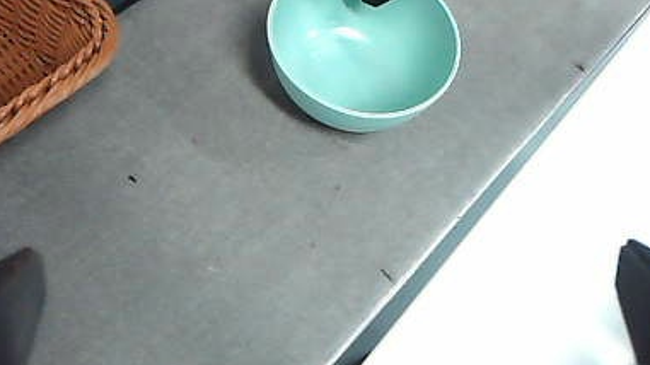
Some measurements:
> Suppose the robot wants the wicker basket near [33, 28] dead centre in its view. Should it rotate the camera left or right?
left
> Between saying the wicker basket near [33, 28] is on the photo's right and saying it is on the photo's left, which is accurate, the second or the first?
the second
